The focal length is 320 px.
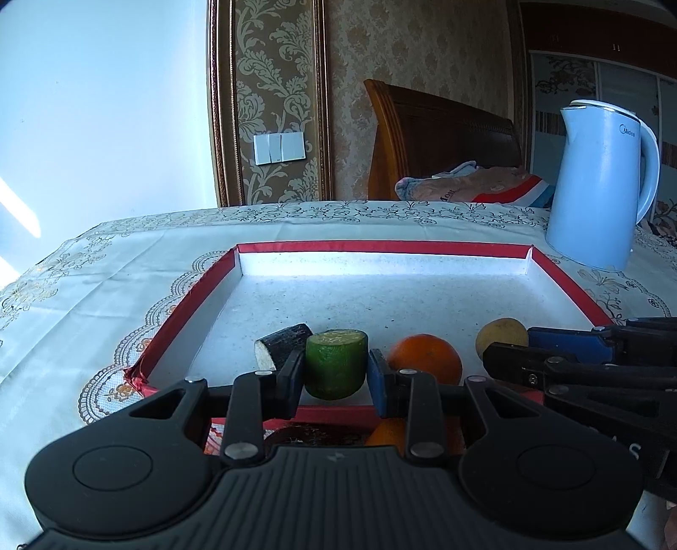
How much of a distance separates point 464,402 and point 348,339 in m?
0.07

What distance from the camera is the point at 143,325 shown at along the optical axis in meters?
0.24

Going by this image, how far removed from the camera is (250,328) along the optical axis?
242mm

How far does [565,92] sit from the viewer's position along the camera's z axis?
2219 millimetres

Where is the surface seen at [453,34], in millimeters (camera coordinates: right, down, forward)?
(700, -1451, 1340)

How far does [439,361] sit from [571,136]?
39.9cm

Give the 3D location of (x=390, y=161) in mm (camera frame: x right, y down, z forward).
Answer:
(212, -453, 1127)

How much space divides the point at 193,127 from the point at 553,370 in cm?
90.2

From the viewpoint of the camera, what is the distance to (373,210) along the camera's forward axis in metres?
0.54

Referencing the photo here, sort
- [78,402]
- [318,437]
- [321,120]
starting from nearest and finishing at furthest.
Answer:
[318,437], [78,402], [321,120]

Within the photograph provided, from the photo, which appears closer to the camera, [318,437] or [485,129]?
[318,437]

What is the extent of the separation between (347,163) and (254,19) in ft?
2.11

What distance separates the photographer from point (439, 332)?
0.750 ft

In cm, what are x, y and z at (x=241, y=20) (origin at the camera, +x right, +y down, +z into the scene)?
(-26.3, -73.7, 63.6)

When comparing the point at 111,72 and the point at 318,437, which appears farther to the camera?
the point at 111,72

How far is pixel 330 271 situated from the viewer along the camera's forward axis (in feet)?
1.02

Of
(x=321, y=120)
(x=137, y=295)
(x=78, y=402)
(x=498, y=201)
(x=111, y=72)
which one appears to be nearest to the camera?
(x=78, y=402)

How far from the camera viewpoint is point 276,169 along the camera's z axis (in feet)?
2.97

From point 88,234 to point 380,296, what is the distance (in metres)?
0.63

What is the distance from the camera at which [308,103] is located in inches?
35.11

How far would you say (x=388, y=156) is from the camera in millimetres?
1127

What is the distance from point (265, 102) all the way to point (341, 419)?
905 mm

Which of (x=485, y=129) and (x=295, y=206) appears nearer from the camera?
(x=295, y=206)
